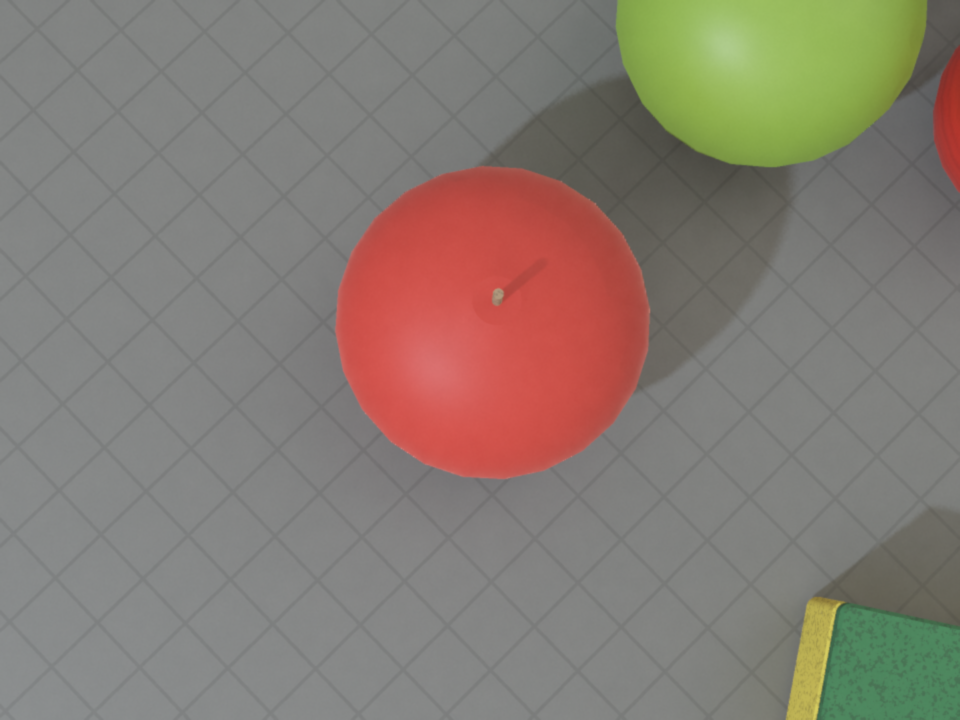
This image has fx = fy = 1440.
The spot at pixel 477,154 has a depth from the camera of 428mm.
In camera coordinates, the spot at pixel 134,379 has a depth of 419mm.
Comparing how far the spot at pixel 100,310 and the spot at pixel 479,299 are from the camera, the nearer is the spot at pixel 479,299.
